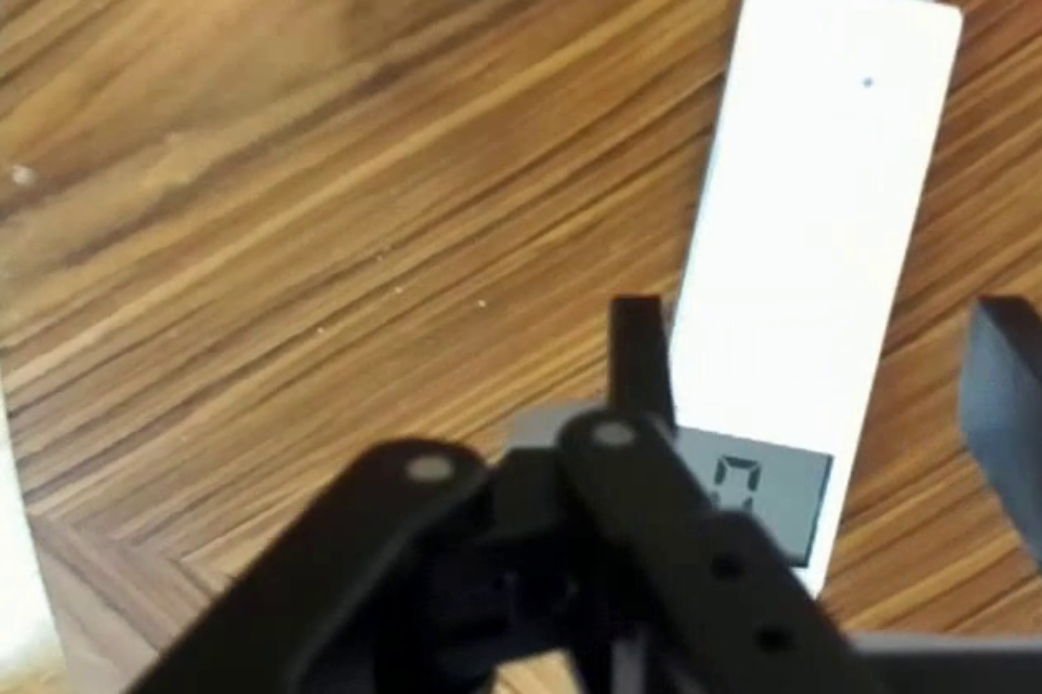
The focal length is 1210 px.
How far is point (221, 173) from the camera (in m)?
0.260
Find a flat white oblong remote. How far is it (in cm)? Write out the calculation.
Position in the image: (813, 225)
Opposite edges: (690, 242), (897, 290)
Apparent size = sqrt((897 - 690)^2 + (290 - 242)^2) = 212 px
Actual size: about 4.5 cm
Depth = focal length * actual size / apparent size = 1210 * 4.5 / 212 = 25.7 cm
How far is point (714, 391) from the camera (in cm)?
26.0
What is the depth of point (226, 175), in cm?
26.0
